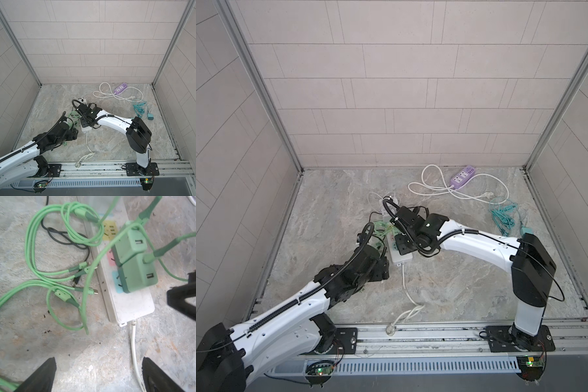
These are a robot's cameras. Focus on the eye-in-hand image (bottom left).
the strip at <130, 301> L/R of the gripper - Right
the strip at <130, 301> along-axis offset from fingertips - 3.9 in
